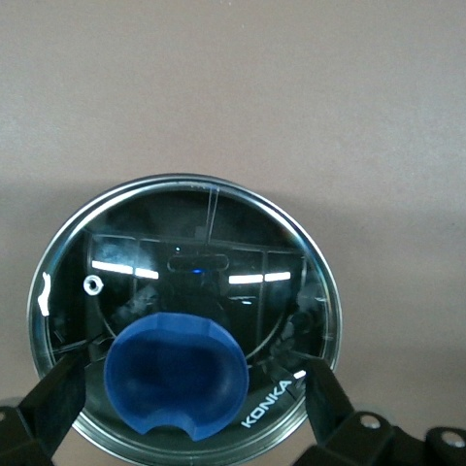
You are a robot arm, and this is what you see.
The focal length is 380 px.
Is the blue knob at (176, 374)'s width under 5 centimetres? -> no
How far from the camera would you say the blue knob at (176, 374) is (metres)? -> 0.160 metres
